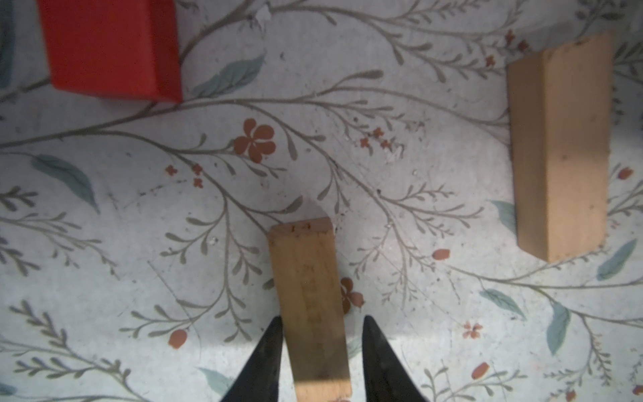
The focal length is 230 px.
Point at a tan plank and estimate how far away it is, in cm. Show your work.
Position in the image: (302, 242)
Edge pixels: (281, 315), (342, 307)
Size in the image = sqrt((342 - 281)^2 + (315 - 307)^2) = 62 px
Physical size: about 2.4 cm
Distance from the camera = focal length * physical size / size in the image = 230 * 2.4 / 62 = 8.9 cm
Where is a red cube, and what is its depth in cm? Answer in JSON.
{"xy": [110, 41], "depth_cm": 6.4}
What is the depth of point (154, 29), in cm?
6.6
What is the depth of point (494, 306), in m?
0.112
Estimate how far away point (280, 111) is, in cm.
8.5
